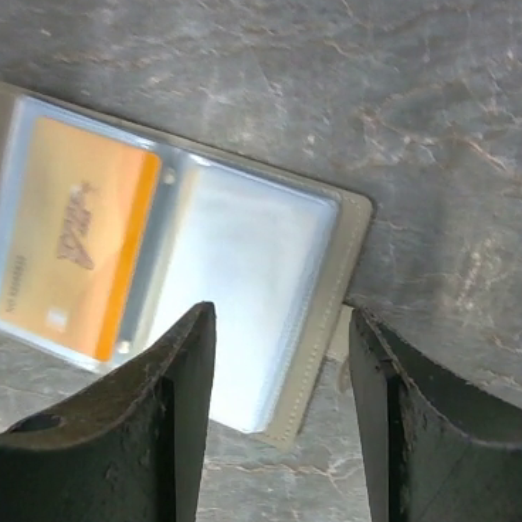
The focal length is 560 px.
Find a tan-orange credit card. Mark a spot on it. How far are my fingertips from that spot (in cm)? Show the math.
Where the fingertips would meet: at (280, 319), depth ≈ 14.9 cm
Tan-orange credit card: at (90, 183), depth ≈ 21.1 cm
Forward = object depth - fingertip depth = 21.1 - 14.9 = 6.2 cm
Right of the fingertips ≈ -7.3 cm
Down from the fingertips ≈ -4.4 cm
Straight-line distance = sqrt(forward^2 + right^2 + down^2) = sqrt(6.2^2 + (-7.3)^2 + (-4.4)^2) = 10.5 cm
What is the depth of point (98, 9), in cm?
21.4
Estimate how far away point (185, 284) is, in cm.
21.4
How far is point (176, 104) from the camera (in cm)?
21.4
